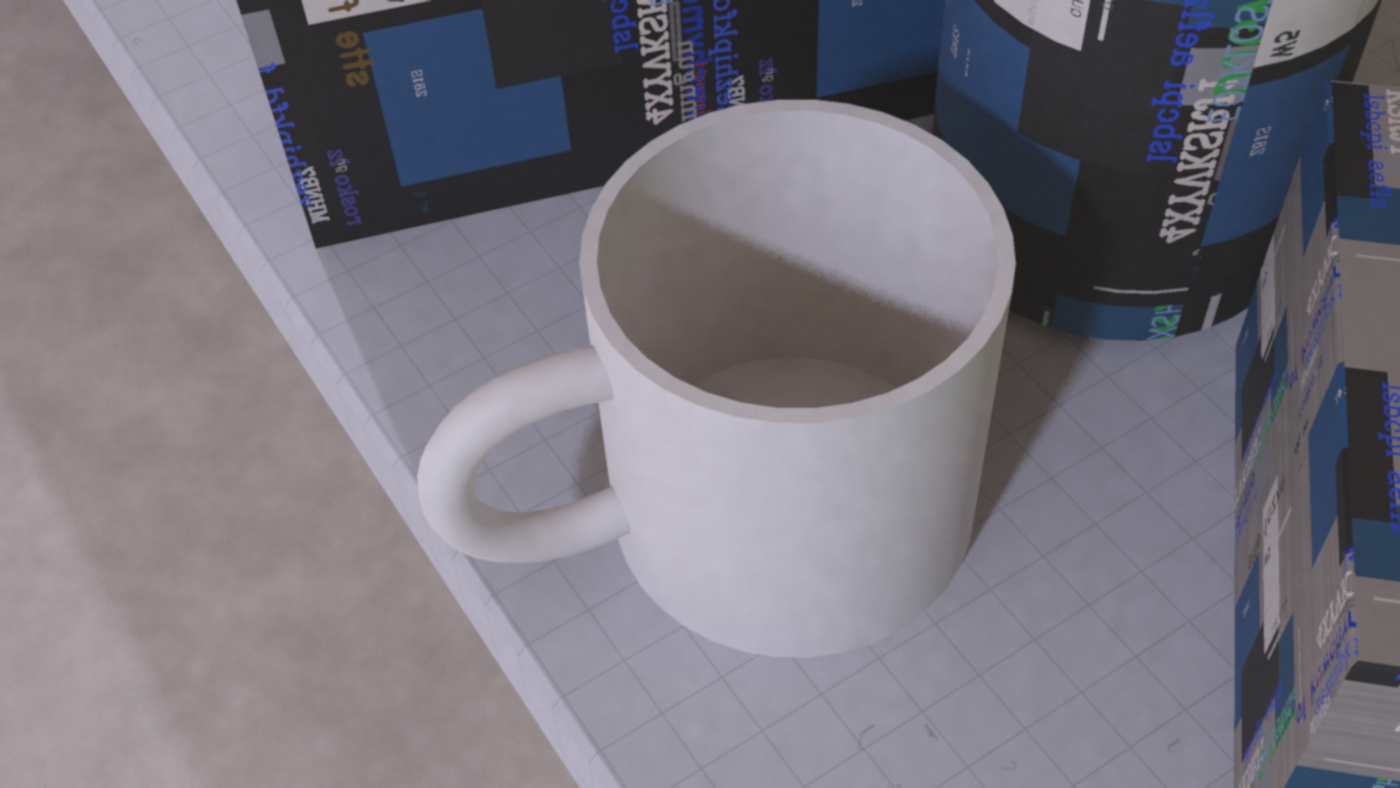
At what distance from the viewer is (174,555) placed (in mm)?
1131

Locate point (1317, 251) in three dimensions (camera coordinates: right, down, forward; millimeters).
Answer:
(110, -25, 302)

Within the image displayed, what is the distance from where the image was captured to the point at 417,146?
1.275 ft

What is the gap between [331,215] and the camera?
1.306ft

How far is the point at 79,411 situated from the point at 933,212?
1013 millimetres

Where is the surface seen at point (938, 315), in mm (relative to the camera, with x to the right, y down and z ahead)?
(48, -16, 339)

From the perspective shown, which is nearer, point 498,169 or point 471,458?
point 471,458

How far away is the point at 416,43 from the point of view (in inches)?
14.41

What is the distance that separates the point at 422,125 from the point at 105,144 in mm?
1084

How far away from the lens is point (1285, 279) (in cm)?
32.9

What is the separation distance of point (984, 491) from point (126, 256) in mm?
1072

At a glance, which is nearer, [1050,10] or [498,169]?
[1050,10]

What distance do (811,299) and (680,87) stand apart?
0.227 ft

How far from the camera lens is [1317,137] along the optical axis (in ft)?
1.036

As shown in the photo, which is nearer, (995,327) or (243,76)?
(995,327)

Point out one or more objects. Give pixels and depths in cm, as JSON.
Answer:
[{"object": "mug", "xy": [776, 315], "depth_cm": 36.4}]

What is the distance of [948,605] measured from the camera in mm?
341

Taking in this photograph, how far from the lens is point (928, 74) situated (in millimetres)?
414
